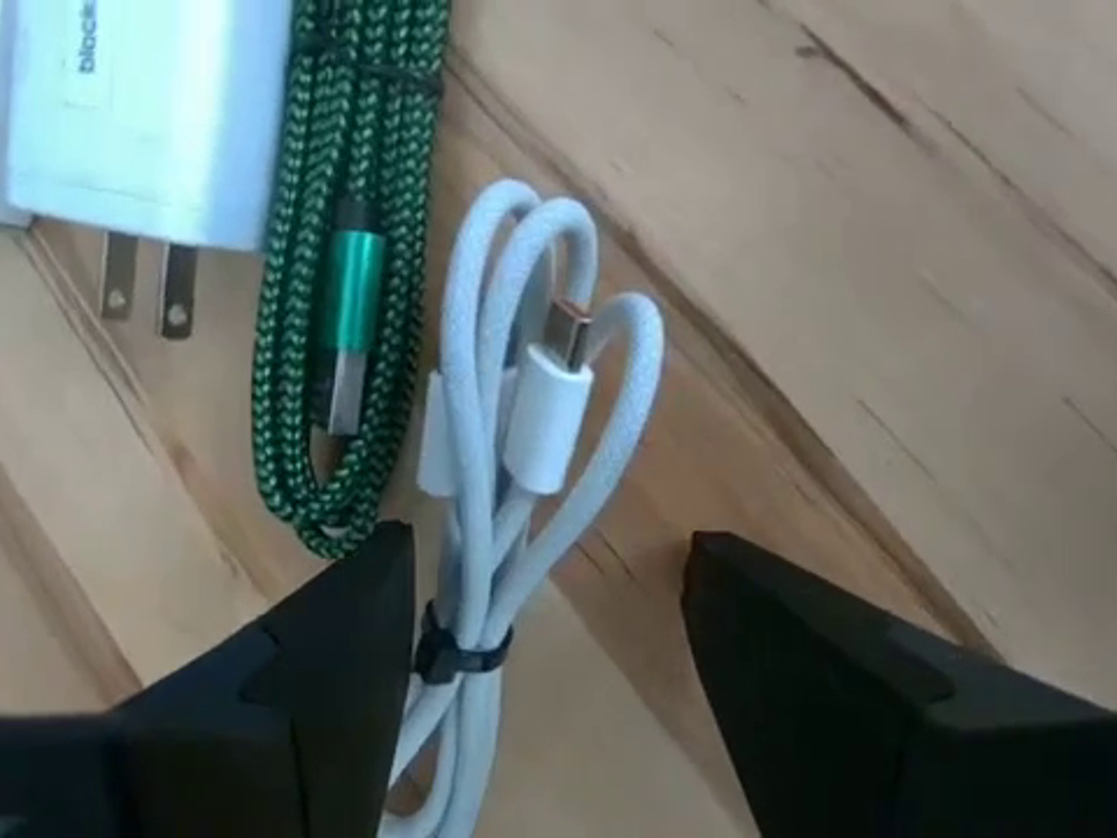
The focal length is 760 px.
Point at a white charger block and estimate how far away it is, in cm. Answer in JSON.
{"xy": [145, 115], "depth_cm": 9.9}
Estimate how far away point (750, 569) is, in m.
0.087
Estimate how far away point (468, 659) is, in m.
0.103
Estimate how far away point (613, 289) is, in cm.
10.6
